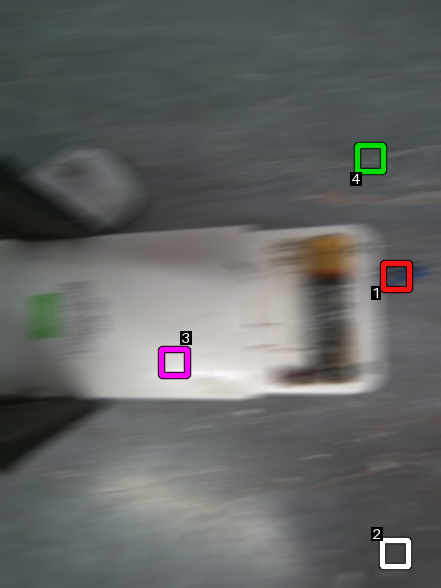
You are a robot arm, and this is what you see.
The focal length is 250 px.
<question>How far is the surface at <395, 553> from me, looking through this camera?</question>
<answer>In camera coordinates, the surface at <395, 553> has a depth of 4.2 inches.</answer>
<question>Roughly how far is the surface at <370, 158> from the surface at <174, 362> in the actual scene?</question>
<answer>The straight-line distance between the surface at <370, 158> and the surface at <174, 362> is 7.7 inches.</answer>
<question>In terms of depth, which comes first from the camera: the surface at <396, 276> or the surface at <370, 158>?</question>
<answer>In this photo, of the surface at <396, 276> and the surface at <370, 158>, the one closer to the camera is the surface at <396, 276>.</answer>
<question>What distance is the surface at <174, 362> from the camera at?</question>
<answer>Seen from the camera, the surface at <174, 362> lies at a depth of 3.0 inches.</answer>
